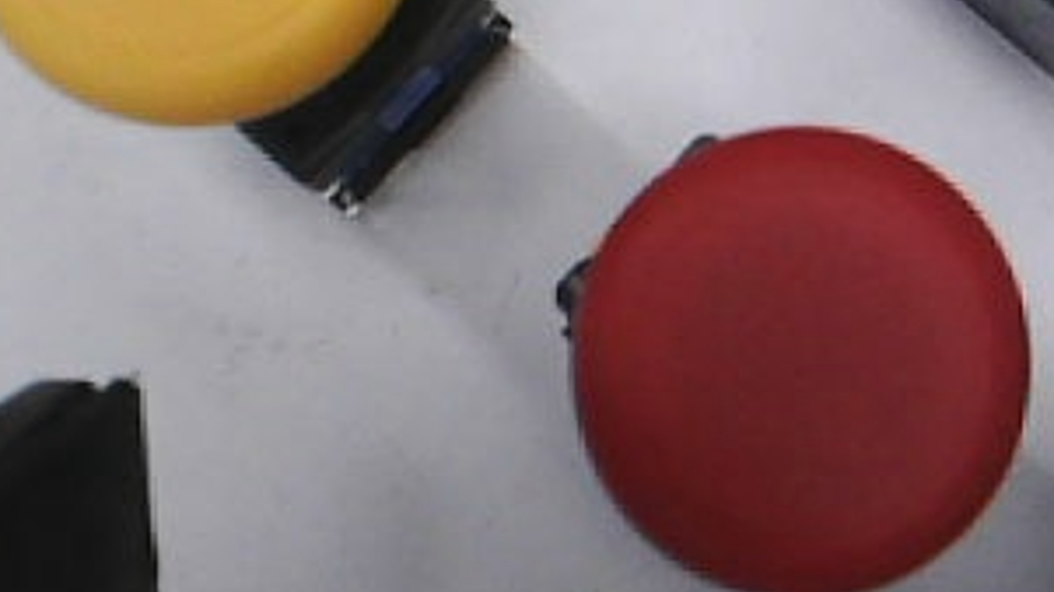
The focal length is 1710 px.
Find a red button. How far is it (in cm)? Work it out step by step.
Pixel: (807, 359)
Endpoints: (575, 402), (1027, 326)
Size in pixels = √((1027 - 575)² + (402 - 326)²) = 458 px
Actual size ≈ 3.8 cm
Distance = focal length × actual size / size in pixels = 1710 × 3.8 / 458 = 14.2 cm
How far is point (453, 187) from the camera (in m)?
0.215
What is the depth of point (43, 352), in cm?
20.9
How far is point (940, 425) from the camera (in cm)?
14.0
